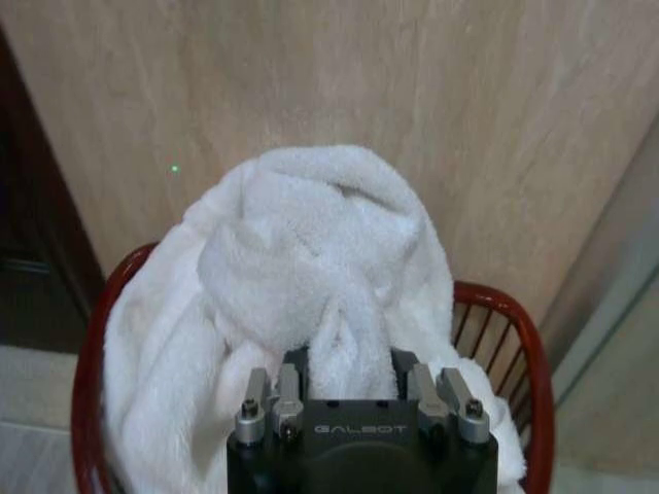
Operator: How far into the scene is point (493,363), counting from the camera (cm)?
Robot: 36 cm
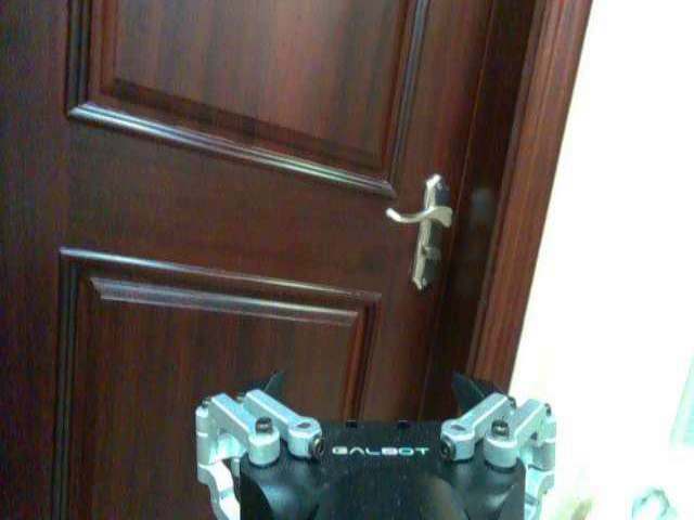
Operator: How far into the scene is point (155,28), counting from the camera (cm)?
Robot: 44 cm
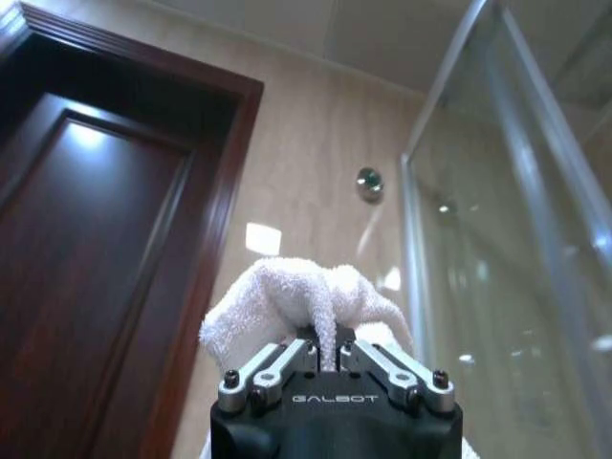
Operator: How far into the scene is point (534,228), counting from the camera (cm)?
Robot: 56 cm
